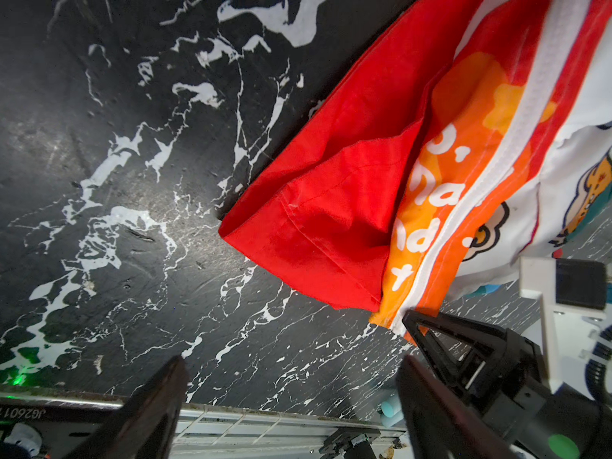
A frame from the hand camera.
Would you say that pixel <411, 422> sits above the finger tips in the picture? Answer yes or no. no
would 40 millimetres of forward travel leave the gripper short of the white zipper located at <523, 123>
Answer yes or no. yes
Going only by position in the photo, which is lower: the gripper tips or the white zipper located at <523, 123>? the gripper tips
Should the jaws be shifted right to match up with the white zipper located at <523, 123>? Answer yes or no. yes
